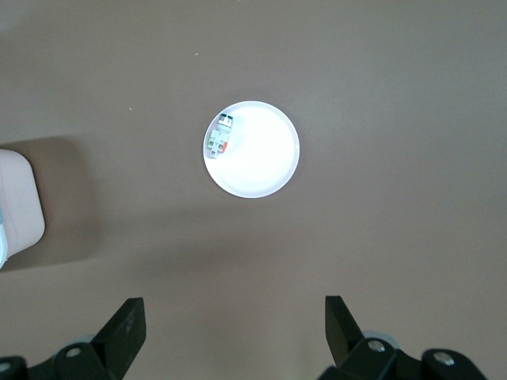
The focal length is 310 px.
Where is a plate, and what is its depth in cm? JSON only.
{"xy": [257, 162], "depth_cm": 60.5}
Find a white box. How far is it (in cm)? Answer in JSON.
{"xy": [21, 219], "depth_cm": 54.7}
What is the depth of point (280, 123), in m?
0.59
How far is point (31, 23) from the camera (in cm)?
58.4
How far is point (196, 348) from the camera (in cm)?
65.3
